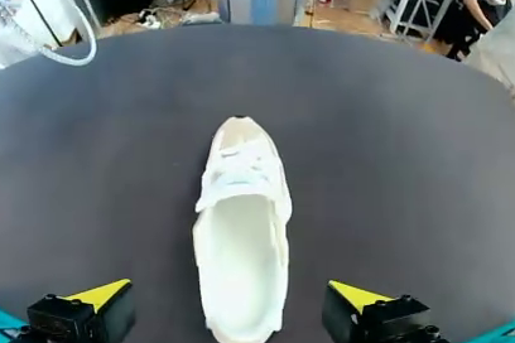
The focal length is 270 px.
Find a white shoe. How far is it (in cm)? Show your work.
Position in the image: (256, 250)
Opposite edges: (193, 231), (285, 236)
Apparent size = √((285 − 193)² + (236 − 231)²) = 92 px
True size ≈ 8.8 cm
Depth = focal length × true size ÷ apparent size = 270 × 8.8 ÷ 92 = 25.8 cm
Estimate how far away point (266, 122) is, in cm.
41.2
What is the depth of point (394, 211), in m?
0.35
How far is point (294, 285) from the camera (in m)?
0.32
